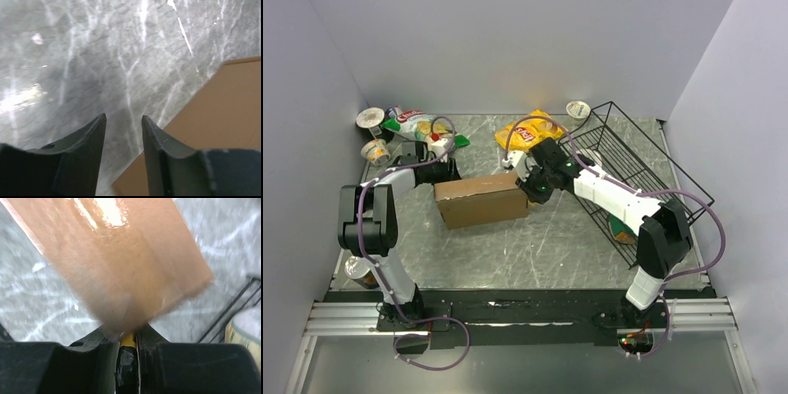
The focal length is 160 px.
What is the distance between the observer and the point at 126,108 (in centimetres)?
20.2

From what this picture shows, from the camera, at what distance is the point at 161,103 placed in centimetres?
22.3

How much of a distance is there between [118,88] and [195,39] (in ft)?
0.476

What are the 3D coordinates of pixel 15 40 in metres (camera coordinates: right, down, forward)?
(-0.109, -0.055, 0.150)

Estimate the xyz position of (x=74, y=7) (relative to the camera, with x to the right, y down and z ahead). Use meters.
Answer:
(-0.059, -0.097, 0.169)

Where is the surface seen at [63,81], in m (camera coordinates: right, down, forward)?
(-0.071, -0.019, 0.169)

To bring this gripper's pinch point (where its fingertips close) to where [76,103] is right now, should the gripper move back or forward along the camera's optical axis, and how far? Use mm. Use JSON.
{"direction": "forward", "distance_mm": 27}

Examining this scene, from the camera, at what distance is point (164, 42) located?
0.219 m

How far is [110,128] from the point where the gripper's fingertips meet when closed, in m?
0.052

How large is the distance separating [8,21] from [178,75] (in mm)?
206

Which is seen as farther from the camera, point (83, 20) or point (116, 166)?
point (116, 166)

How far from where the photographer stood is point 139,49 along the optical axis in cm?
20.4

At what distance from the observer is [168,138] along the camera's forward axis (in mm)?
90

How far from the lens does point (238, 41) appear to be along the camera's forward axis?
28.3cm

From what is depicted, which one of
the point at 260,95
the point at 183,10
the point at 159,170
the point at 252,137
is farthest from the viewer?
the point at 183,10

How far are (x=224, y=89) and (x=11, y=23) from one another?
0.254 meters

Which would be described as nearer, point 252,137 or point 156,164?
point 156,164

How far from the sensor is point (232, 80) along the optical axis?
0.218 meters

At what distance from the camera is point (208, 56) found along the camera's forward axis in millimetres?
254

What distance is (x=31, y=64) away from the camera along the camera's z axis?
15.6cm

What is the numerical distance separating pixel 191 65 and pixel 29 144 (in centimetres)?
23.2

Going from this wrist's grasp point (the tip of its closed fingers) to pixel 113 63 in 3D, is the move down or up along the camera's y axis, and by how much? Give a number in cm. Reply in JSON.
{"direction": "up", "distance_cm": 6.0}

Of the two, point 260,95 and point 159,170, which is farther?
point 260,95

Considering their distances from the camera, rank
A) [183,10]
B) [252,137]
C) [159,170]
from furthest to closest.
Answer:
[183,10], [252,137], [159,170]

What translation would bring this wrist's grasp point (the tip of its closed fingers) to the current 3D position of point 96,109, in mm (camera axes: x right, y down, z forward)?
(-33, -6, 37)

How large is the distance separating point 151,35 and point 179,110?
0.374 feet

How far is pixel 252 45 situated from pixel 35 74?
0.365m
